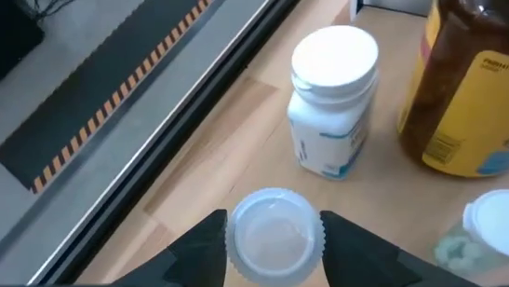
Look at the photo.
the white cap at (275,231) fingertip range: 11 millimeters.
